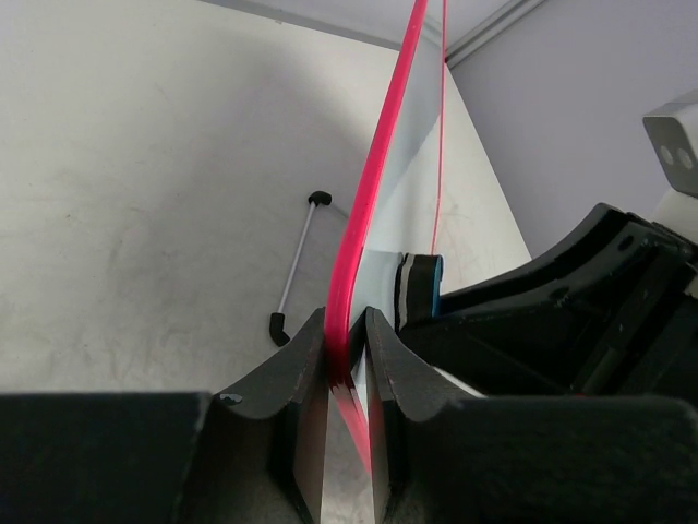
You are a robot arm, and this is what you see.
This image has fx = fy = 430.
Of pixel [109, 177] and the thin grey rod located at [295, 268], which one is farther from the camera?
the thin grey rod located at [295, 268]
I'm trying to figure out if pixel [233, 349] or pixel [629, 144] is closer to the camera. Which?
pixel [233, 349]
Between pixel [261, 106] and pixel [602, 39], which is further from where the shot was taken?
pixel [602, 39]
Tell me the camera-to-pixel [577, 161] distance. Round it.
71 cm
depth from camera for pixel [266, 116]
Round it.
41 cm
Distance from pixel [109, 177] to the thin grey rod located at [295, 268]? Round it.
15 cm
